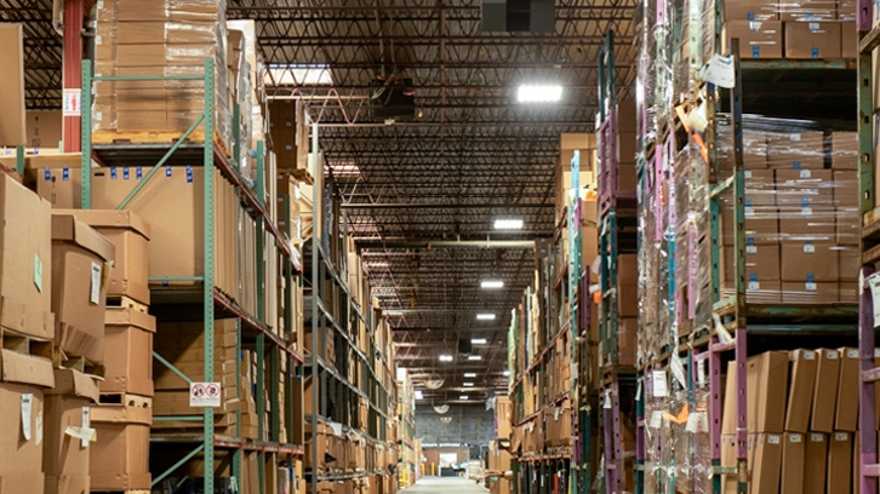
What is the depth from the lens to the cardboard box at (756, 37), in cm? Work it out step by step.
Edges: (726, 39), (782, 39)
Real span across the line of sight ≈ 34.7 cm
Span in pixels = 782 − 726 = 56 px
Focal length ≈ 1200 px
Depth = focal length × real span ÷ span in pixels = 1200 × 34.7 ÷ 56 = 743.6 cm
